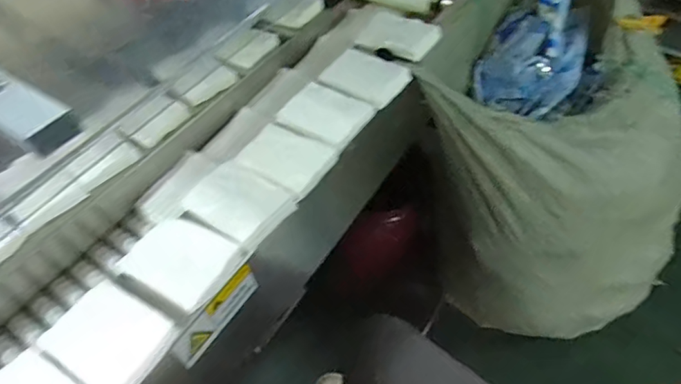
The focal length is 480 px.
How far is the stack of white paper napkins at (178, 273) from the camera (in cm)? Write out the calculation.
Edge pixels: (209, 229), (146, 299)
Real size: about 9.2 cm
Apparent size = sqrt((209 - 146)^2 + (299 - 229)^2) = 94 px
Distance = focal length * real size / apparent size = 480 * 9.2 / 94 = 47.0 cm
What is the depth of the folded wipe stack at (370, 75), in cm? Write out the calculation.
Edge pixels: (333, 61), (400, 92)
Real size: about 9.6 cm
Apparent size = sqrt((400 - 333)^2 + (92 - 61)^2) = 74 px
Distance = focal length * real size / apparent size = 480 * 9.6 / 74 = 62.3 cm
